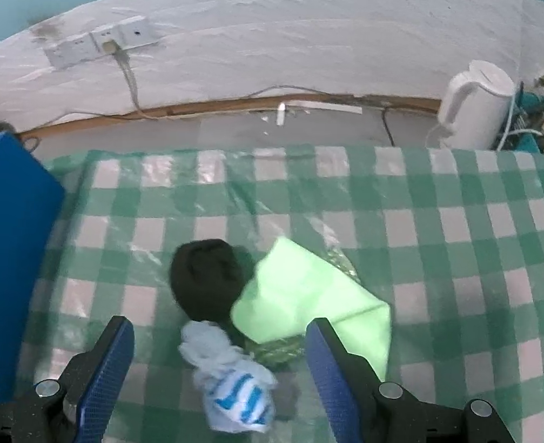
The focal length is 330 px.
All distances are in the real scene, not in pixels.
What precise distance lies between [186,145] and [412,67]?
0.648 metres

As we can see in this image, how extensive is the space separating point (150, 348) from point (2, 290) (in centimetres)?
15.5

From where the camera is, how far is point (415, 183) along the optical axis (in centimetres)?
30.9

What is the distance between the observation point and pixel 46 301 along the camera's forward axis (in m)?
0.267

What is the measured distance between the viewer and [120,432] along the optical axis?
21.3 cm

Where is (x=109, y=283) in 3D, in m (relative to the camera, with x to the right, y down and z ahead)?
(-0.149, 0.057, 0.278)

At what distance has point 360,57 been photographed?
2.459 feet

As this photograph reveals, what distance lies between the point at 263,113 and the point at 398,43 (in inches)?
16.48

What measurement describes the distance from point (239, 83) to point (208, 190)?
62.9 centimetres

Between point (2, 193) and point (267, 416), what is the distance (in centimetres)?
29.8

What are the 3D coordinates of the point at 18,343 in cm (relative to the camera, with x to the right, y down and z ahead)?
(-24.5, 11.9, 24.2)

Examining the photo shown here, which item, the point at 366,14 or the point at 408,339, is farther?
the point at 366,14

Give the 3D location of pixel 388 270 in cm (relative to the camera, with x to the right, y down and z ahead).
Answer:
(10.4, 4.1, 28.3)

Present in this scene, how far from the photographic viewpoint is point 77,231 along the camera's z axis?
29.7cm

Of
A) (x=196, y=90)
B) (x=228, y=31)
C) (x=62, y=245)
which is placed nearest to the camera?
(x=62, y=245)

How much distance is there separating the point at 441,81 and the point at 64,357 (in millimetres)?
984

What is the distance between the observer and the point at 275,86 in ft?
2.805

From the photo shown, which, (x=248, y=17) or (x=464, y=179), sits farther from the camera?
(x=248, y=17)

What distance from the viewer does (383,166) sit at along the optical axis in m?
0.313

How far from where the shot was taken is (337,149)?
0.320 meters

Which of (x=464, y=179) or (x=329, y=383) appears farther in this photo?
(x=464, y=179)

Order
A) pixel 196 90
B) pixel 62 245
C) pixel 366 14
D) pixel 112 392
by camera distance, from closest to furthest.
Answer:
pixel 112 392
pixel 62 245
pixel 366 14
pixel 196 90

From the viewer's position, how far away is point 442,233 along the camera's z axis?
0.957ft
